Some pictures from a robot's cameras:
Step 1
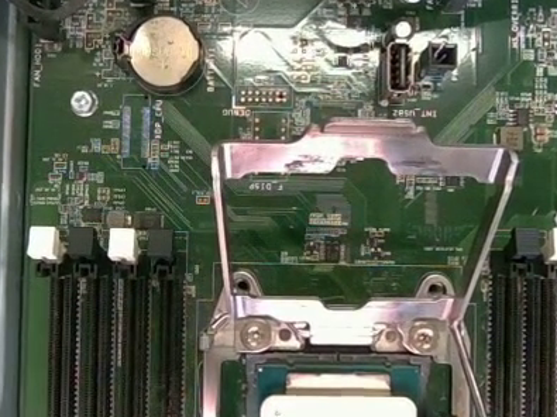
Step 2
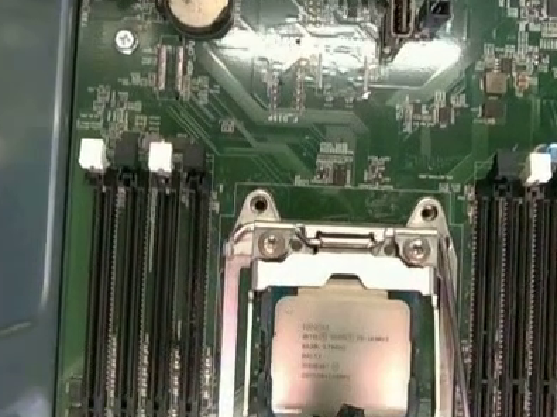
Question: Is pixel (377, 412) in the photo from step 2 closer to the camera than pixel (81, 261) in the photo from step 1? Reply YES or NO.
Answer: NO

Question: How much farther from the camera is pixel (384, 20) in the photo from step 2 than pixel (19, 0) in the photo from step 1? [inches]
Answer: 1.6

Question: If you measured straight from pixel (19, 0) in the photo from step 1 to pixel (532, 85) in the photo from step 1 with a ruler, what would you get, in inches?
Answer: 5.7

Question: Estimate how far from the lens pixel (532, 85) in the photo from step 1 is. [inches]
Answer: 6.4

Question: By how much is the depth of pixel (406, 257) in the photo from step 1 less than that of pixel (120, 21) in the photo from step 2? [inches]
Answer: 1.1

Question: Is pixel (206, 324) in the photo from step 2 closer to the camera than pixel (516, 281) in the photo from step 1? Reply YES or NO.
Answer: NO

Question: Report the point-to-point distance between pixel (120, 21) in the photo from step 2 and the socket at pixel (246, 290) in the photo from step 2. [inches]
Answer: 3.9

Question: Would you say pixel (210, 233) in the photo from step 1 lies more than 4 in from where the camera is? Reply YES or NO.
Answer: YES

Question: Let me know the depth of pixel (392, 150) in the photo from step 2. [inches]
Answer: 7.3

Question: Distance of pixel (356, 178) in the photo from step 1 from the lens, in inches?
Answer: 6.4

